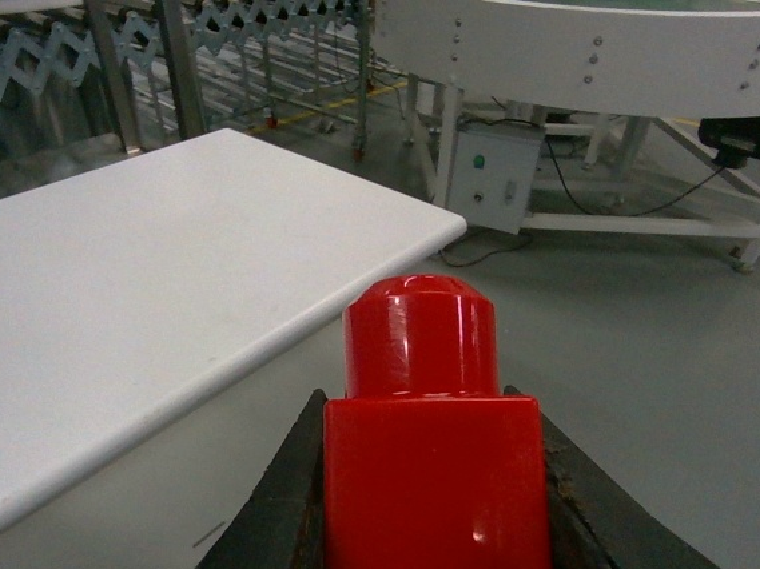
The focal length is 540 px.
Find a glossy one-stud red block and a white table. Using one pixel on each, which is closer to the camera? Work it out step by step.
Glossy one-stud red block: at (433, 493), depth ≈ 7.2 cm
White table: at (112, 282), depth ≈ 56.1 cm
Compare the depths: 7.2 < 56.1
Closer: glossy one-stud red block
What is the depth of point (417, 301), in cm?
8.0
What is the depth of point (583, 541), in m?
0.068
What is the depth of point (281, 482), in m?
0.075
